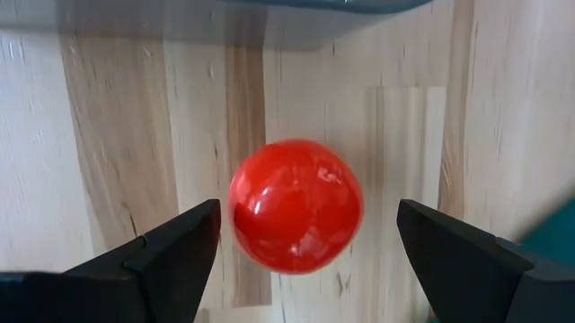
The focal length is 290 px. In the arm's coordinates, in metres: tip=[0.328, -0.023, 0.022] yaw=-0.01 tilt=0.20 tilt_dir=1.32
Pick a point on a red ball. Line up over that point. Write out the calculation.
Red ball: pixel (296, 207)
Where the gripper would land: (316, 215)
Offset right in the picture ~ -0.008 m
Offset up in the picture ~ 0.004 m
Picture right, in the arm's axes = (cos(yaw), sin(yaw)) = (cos(-0.01), sin(-0.01)) = (1.000, -0.010)
Picture up, in the arm's axes = (-sin(yaw), cos(yaw)) = (0.010, 1.000)
Move = offset right * picture right + offset up * picture up = -0.008 * (1.000, -0.010) + 0.004 * (0.010, 1.000) = (-0.008, 0.004) m
New position = tip + move = (0.328, -0.023) + (-0.008, 0.004) = (0.320, -0.019) m
Length of the move = sqrt((-0.008)**2 + 0.004**2) = 0.009 m
Lined up to begin with (within 0.02 m)? 0.009 < 0.02, so yes
